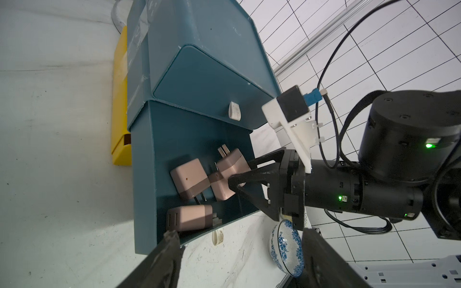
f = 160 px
sideways offset of the blue-patterned bowl at pixel (x=285, y=250) from fingertips: 2.4 centimeters right
the plug at pixel (x=194, y=217) left or right of hand: left
